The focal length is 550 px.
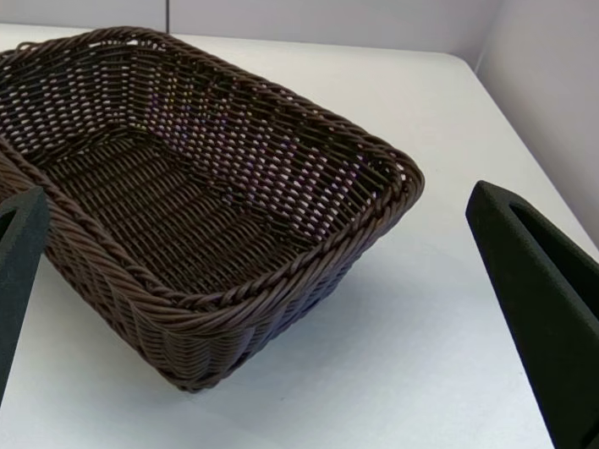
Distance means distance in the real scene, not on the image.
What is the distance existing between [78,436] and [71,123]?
26.1 centimetres

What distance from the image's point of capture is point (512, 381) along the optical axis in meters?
0.320

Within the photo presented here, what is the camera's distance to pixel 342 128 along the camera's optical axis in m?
0.338

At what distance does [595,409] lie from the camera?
0.090 meters

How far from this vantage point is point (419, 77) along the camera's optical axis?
0.642 metres

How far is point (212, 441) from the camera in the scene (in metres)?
0.260

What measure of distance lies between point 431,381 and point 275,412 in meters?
0.089

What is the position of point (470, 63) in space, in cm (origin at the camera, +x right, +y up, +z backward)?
(21.0, 20.2, -73.1)

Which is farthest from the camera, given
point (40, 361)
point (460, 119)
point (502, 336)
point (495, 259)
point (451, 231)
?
point (460, 119)

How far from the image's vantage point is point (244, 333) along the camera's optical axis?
0.243 meters

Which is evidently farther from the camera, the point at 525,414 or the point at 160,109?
the point at 160,109

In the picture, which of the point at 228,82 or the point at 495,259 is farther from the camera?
the point at 228,82

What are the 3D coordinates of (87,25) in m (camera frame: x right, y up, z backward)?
(-0.265, 0.250, -0.650)

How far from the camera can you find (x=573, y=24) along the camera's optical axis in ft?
1.863

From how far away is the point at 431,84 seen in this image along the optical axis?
62.9 centimetres

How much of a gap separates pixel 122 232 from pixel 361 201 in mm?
157

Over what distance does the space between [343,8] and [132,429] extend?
0.561 m

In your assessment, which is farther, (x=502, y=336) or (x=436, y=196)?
(x=436, y=196)

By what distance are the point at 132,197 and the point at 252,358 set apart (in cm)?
15.7

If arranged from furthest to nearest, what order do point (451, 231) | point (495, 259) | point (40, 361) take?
1. point (451, 231)
2. point (40, 361)
3. point (495, 259)

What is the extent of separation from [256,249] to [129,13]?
433 millimetres

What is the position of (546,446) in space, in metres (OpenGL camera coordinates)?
(0.120, -0.110, -0.292)

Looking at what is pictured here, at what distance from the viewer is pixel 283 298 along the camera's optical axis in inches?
9.25
